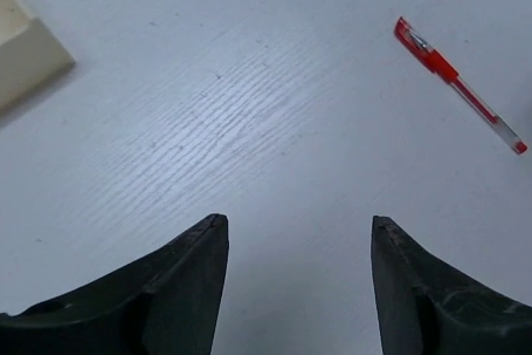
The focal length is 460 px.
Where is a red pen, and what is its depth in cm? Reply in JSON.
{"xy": [437, 65], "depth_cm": 36.6}
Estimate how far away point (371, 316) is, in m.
0.343
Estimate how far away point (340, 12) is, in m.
0.358
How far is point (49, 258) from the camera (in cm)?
30.3
